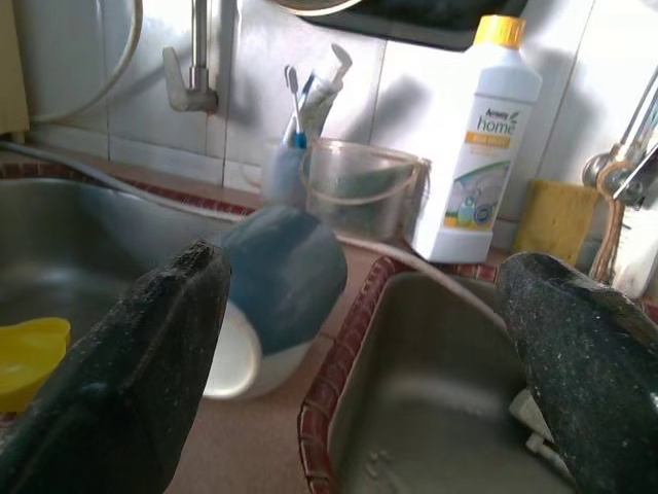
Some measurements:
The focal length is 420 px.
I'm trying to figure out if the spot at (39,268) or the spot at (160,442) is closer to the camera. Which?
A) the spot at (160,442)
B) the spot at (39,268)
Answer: A)
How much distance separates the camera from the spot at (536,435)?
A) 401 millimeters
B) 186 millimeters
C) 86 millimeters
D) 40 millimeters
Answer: A)
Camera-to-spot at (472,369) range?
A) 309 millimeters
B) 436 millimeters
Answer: B)
